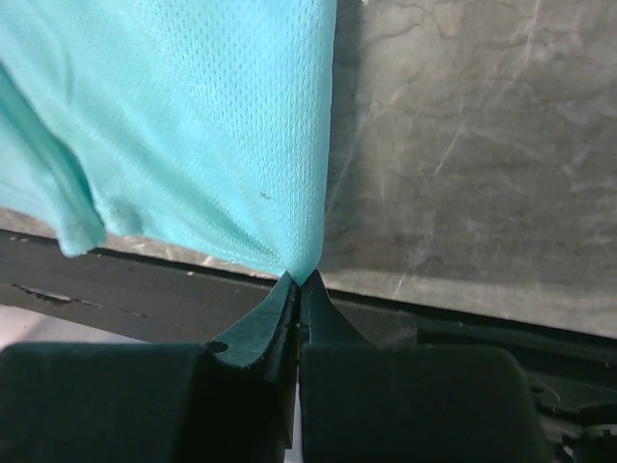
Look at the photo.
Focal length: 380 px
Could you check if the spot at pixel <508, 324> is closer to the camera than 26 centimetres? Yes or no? Yes.
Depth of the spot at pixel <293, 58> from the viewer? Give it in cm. 9.0 centimetres.
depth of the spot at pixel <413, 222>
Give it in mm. 123 millimetres.
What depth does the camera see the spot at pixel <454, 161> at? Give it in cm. 10.2 centimetres.
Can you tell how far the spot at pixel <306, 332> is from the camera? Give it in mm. 85 millimetres.
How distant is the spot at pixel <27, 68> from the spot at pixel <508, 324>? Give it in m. 0.197 metres.
